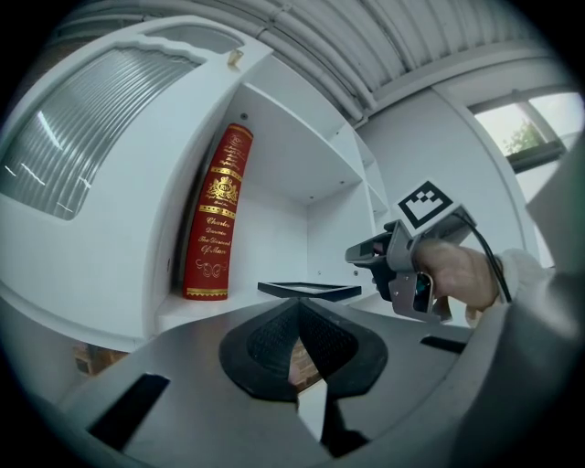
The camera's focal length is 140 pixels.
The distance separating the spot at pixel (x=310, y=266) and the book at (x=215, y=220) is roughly 15 inches.
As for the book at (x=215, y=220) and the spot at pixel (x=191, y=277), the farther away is the book at (x=215, y=220).
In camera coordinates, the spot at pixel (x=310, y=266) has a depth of 19 inches.
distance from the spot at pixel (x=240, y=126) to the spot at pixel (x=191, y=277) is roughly 10 inches
